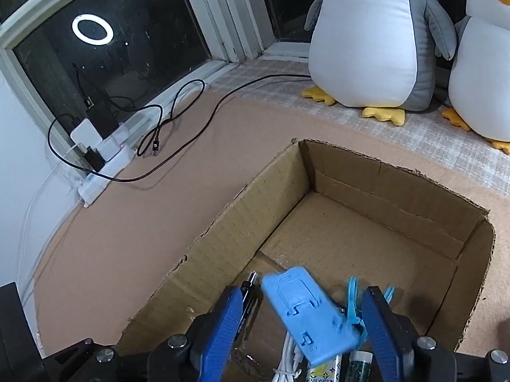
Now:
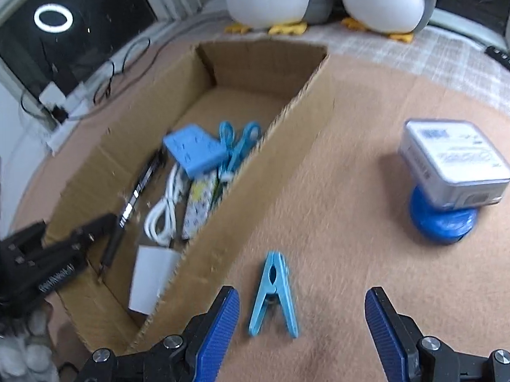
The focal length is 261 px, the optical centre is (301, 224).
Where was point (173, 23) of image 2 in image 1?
[229, 66]
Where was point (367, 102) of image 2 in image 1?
hidden
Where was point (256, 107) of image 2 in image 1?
[376, 247]
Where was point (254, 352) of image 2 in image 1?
out of view
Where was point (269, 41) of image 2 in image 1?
[415, 177]
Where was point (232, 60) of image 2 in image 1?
[348, 175]
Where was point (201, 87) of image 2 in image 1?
[298, 193]
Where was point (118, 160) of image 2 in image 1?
[196, 290]
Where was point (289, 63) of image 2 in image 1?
[431, 209]
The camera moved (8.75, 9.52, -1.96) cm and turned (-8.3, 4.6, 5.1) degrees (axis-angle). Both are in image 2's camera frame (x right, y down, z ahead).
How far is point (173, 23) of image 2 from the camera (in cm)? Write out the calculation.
Same point in image 1: (229, 66)
Lens distortion: too large to triangulate
Depth by eye ≈ 44.4 cm
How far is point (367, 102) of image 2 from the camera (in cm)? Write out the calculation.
Same point in image 1: hidden, so can't triangulate
Depth by eye ≈ 21.8 cm
